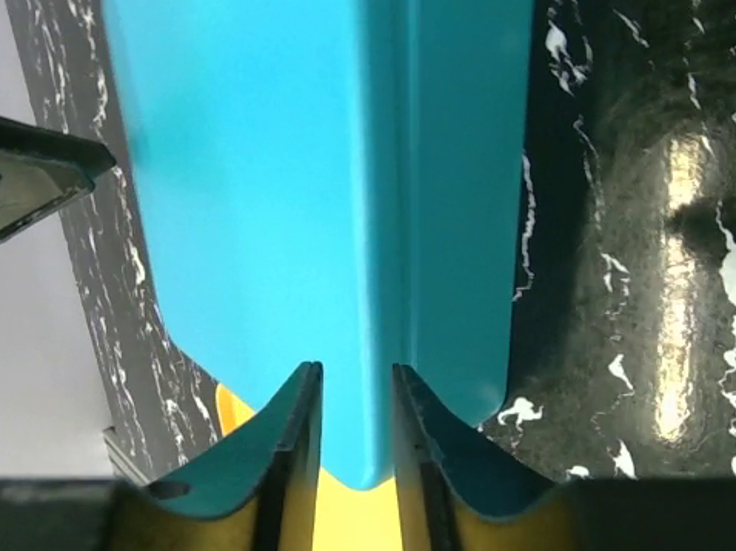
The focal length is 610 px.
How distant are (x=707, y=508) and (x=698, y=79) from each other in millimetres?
154

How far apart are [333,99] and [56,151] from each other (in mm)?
191

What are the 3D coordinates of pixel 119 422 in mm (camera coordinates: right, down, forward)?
(-315, 186, 751)

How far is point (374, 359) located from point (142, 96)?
0.164 meters

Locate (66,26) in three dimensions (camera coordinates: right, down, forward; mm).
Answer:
(-255, -211, 512)

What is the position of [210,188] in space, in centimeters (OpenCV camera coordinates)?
(-6.1, -3.3, 23.4)

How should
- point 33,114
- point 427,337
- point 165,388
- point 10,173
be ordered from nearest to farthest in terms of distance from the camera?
point 427,337 < point 10,173 < point 165,388 < point 33,114

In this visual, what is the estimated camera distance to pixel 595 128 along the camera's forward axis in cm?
18.1

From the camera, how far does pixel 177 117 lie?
0.239 meters

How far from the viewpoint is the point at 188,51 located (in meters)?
0.218

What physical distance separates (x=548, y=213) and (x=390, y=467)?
9.9cm

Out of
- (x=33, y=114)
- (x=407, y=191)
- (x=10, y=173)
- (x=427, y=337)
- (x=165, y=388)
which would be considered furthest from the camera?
(x=33, y=114)

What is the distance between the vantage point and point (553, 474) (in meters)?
0.227

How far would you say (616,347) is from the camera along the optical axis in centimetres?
19.4

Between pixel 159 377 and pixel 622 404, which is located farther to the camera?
pixel 159 377

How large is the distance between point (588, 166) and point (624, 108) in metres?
0.020

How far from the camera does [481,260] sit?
0.655 ft

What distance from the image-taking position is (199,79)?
21.7cm

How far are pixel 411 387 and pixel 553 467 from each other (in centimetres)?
13.1

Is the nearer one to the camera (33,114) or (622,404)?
(622,404)

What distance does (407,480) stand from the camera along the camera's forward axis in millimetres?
113

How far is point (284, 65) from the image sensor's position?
177 mm

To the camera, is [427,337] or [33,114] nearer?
[427,337]
